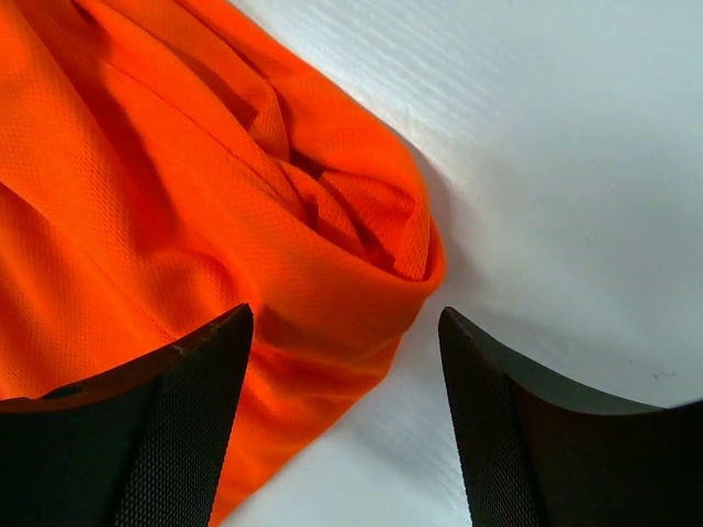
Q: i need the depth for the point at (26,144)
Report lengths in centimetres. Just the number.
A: 15.1
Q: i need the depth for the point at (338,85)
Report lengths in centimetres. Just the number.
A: 16.0
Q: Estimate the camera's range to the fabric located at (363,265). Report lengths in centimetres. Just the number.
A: 14.1
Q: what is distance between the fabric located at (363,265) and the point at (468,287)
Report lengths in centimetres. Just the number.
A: 4.5
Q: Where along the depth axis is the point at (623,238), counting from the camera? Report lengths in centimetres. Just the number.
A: 14.4
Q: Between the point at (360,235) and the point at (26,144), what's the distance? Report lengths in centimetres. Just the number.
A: 12.3
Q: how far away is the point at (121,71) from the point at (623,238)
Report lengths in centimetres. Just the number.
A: 18.9
